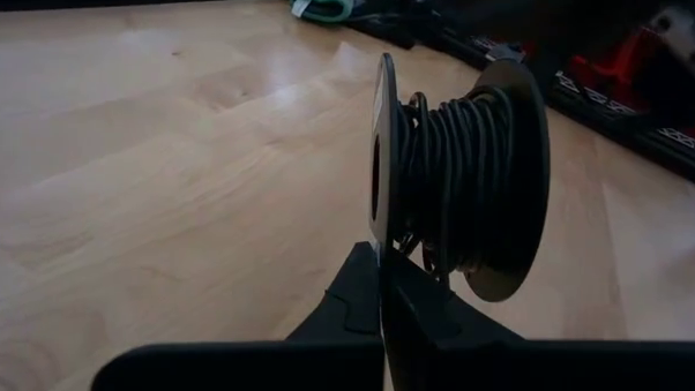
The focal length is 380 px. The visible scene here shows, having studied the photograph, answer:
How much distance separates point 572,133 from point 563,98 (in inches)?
2.95

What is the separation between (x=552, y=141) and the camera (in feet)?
1.49

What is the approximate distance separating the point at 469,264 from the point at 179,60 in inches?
11.30

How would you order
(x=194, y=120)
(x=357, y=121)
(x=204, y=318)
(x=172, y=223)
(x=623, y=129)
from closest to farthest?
1. (x=204, y=318)
2. (x=172, y=223)
3. (x=194, y=120)
4. (x=357, y=121)
5. (x=623, y=129)

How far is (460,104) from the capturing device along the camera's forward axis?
4.22 inches

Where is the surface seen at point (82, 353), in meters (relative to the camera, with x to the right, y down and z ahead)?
(-0.092, 0.055, 0.127)

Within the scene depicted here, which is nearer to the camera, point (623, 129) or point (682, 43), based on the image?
point (682, 43)

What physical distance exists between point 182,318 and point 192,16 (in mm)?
334

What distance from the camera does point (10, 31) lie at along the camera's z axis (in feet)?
0.83

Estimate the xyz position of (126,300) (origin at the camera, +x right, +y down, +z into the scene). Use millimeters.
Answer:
(-87, 41, 145)

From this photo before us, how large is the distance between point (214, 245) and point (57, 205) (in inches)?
2.77

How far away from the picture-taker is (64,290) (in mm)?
141

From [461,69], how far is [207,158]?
0.45m

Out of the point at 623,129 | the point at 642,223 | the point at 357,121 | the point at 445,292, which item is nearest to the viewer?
the point at 445,292

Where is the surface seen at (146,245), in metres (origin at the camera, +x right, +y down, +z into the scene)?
(-0.091, 0.022, 0.167)

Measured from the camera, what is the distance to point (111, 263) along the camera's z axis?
155 mm

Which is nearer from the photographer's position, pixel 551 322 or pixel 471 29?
pixel 471 29

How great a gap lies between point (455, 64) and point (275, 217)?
1.527 ft

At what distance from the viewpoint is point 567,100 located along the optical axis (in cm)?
54.8

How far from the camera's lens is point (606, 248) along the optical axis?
30.5 centimetres

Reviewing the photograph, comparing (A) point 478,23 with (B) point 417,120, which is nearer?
(B) point 417,120

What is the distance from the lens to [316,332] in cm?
6.0

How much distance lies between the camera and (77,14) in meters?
0.30
